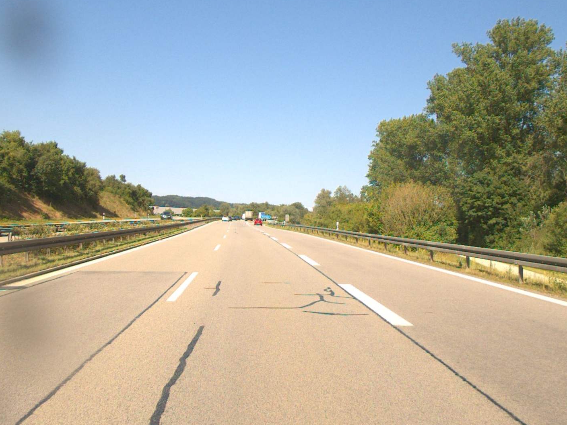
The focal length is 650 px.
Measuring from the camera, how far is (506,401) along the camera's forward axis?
5.61 metres

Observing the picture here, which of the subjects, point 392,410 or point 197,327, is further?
point 197,327

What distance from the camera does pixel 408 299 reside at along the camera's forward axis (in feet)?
41.0

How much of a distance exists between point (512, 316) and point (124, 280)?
8859mm

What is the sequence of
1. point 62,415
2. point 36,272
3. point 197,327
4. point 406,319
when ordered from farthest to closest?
point 36,272 > point 406,319 > point 197,327 > point 62,415

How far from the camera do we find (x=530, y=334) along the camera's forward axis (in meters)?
8.96

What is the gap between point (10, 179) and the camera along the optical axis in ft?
258

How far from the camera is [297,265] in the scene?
826 inches

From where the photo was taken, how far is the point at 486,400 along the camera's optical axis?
5.67m

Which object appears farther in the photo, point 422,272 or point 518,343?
point 422,272

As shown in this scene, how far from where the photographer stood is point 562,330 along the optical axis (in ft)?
30.6

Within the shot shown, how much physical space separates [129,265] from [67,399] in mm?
14962

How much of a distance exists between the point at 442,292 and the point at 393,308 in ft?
9.58

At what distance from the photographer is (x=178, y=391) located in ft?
18.8

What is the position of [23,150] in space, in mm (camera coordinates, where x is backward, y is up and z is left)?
(-73078, 6675, 29654)

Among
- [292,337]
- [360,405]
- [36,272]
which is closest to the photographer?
[360,405]

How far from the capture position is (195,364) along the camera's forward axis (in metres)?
6.74

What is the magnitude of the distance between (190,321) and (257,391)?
395 centimetres

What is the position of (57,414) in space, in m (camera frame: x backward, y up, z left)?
(-4.99, -1.50, 1.76)

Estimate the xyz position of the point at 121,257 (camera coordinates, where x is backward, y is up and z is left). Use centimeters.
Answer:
(-2365, -158, 594)

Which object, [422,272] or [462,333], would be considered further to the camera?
[422,272]

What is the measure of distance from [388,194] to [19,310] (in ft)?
223

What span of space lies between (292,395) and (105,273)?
1245 centimetres
